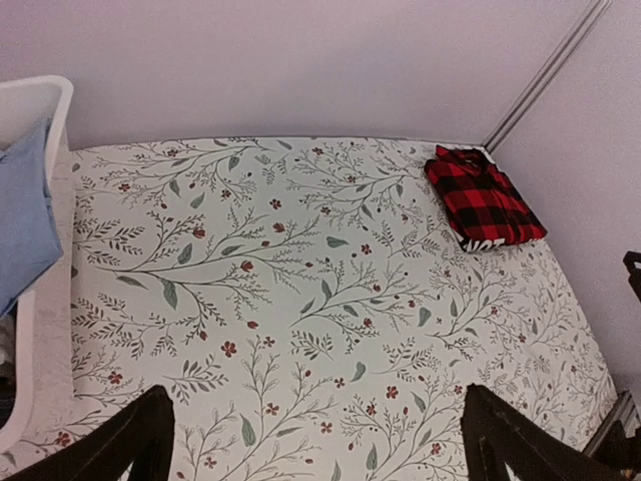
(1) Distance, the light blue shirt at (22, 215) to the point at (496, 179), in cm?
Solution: About 75.4 centimeters, straight-line.
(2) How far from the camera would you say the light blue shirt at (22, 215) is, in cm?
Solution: 15.7 centimeters or so.
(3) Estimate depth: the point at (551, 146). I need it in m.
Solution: Roughly 0.670 meters.
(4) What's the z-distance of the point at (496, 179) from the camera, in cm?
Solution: 64.9 centimeters, roughly.
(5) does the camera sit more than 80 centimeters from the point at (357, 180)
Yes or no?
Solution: No
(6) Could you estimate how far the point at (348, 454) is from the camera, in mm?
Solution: Looks like 316 millimeters.
